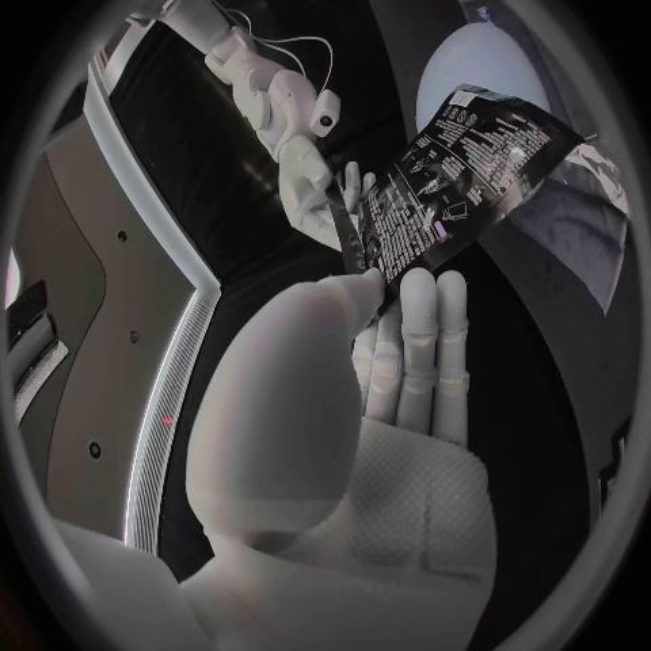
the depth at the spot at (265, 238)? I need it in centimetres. The spot at (265, 238) sits 128.2 cm from the camera.
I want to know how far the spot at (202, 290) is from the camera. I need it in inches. The distance from the camera to the spot at (202, 290) is 53.4 in.
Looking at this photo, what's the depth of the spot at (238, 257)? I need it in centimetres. The camera sees the spot at (238, 257) at a depth of 139.1 cm.
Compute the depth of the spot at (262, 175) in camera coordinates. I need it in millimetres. The spot at (262, 175) sits 1025 mm from the camera.
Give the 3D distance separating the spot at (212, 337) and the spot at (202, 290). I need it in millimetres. The spot at (212, 337) and the spot at (202, 290) are 378 mm apart.
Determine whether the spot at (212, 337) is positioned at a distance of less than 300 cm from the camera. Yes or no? Yes.
